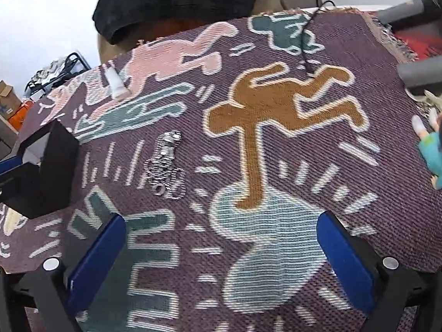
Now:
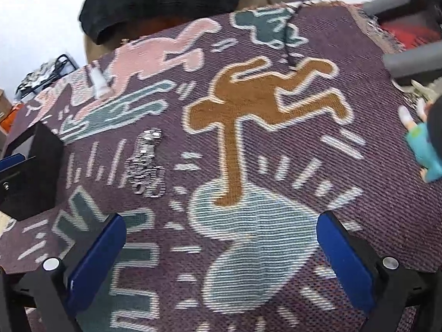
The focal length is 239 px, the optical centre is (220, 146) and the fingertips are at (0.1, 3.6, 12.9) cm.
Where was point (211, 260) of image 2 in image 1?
[232, 261]
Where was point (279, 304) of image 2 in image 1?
[298, 304]
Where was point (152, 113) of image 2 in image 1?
[171, 115]
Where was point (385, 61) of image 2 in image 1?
[399, 70]
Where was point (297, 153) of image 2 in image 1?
[316, 159]
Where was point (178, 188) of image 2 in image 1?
[199, 190]
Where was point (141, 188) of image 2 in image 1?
[161, 189]
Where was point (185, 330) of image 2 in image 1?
[204, 329]
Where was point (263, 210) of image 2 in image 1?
[283, 213]
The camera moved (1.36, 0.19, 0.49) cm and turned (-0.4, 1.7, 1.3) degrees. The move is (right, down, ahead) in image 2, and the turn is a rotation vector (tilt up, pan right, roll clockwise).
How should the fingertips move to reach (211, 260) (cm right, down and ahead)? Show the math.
Same point in image 1: (232, 261)
Lens distortion: too large to triangulate
Estimated depth ≈ 17.1 cm
Right of the camera ≈ -0.7 cm
Down from the camera ≈ 8.9 cm
Offset = (right, down, depth) - fingertips = (-0.7, 8.9, 17.1) - (0.1, 3.6, 12.9) = (-0.8, 5.3, 4.2) cm
Between the fingers? no
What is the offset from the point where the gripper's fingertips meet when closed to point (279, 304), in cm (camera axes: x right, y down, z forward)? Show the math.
Same point in image 1: (298, 304)
Lens distortion: too large to triangulate
Estimated depth ≈ 13.6 cm
Right of the camera ≈ 4.2 cm
Down from the camera ≈ 11.0 cm
Offset = (right, down, depth) - fingertips = (4.2, 11.0, 13.6) - (0.1, 3.6, 12.9) = (4.1, 7.4, 0.7) cm
Between the fingers? no
